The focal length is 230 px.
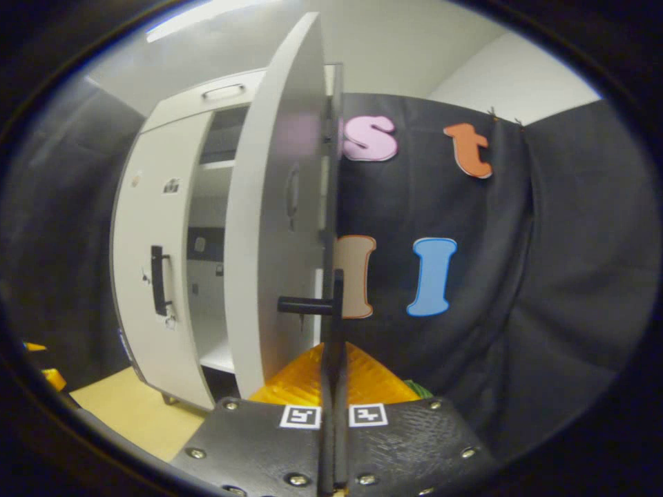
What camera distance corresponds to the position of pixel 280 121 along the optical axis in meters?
0.099

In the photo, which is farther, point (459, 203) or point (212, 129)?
point (459, 203)

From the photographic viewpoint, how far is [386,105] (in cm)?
68.8

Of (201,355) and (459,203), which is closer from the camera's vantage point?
(201,355)

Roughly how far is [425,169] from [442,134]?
0.199m

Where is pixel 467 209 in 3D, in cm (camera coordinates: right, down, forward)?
(47.2, -15.7, 65.5)

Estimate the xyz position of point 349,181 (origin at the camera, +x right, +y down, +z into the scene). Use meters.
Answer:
(0.060, -0.249, 0.699)

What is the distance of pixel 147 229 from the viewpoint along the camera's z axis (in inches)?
13.69

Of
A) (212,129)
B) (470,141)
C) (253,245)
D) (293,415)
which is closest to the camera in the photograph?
(293,415)

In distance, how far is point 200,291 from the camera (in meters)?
0.661

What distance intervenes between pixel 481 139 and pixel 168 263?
3.499 feet

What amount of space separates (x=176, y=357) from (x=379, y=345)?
66.9 centimetres

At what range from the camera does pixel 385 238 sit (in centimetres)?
69.8

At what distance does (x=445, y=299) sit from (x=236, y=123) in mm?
879

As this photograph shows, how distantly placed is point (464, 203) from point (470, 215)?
0.168 feet

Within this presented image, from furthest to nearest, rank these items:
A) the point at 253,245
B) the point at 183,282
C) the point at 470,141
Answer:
the point at 470,141
the point at 183,282
the point at 253,245

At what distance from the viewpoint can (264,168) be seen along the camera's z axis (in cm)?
9.0

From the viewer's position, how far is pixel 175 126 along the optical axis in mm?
354

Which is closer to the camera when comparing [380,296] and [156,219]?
[156,219]

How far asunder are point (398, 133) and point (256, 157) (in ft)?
2.565

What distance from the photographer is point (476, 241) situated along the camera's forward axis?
2.154 ft

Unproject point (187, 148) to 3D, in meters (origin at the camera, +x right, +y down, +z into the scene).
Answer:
(-0.303, -0.242, 0.349)

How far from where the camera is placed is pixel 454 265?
0.678 meters
